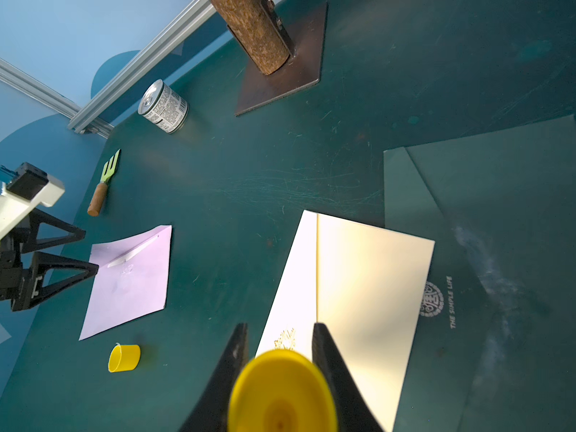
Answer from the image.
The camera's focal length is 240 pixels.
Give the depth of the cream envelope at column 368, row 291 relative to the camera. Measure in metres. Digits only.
0.186

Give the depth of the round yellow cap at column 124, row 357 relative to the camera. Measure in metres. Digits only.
0.297

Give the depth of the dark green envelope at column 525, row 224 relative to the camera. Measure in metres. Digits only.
0.151

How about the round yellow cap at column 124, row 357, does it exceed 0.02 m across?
Yes

